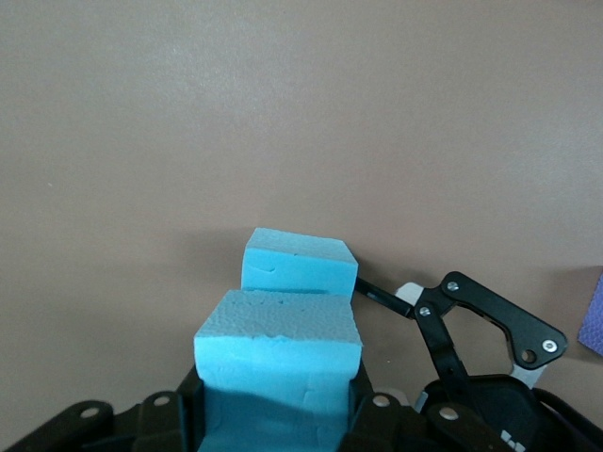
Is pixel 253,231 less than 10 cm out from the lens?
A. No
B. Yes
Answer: A
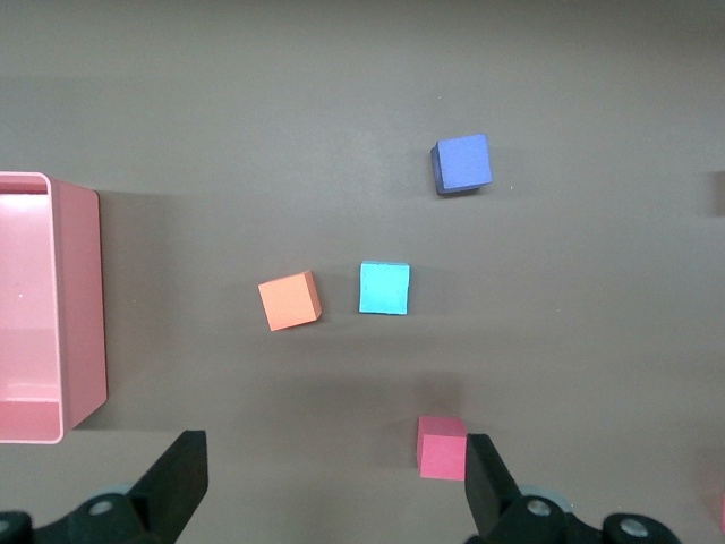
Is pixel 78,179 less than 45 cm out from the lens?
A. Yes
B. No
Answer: B
